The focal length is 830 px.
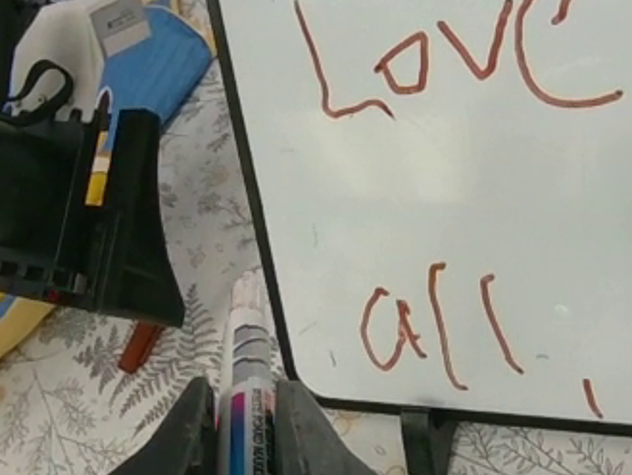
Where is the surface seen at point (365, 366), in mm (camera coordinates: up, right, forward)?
(-57, 21, 368)

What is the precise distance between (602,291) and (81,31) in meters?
0.26

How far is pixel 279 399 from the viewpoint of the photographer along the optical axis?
131 mm

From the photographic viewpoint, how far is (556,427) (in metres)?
0.34

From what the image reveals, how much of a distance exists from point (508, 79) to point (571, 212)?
52 mm

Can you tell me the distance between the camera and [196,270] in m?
0.51

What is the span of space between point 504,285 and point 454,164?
0.05 metres

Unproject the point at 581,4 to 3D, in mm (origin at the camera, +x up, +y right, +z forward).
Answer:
(75, 85, 281)

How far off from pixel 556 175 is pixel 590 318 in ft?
0.18

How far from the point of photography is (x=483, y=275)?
328 millimetres

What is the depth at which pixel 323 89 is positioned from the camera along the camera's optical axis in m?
0.33

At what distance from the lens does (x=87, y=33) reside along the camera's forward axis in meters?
0.39

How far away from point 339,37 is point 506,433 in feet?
0.60

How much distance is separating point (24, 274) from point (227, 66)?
0.14m

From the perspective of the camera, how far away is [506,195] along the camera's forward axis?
1.026ft

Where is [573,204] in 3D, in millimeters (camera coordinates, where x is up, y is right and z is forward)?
(11, 90, 303)

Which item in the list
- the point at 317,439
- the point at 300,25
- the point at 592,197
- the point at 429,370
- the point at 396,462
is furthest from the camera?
the point at 396,462

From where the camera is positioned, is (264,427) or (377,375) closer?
(264,427)

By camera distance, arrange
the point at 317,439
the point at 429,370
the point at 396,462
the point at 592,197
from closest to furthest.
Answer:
1. the point at 317,439
2. the point at 592,197
3. the point at 429,370
4. the point at 396,462

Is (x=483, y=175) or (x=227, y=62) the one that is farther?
(x=227, y=62)

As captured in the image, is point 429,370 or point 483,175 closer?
point 483,175

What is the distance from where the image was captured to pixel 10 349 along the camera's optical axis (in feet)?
1.68

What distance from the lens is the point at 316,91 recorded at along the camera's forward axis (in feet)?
1.10
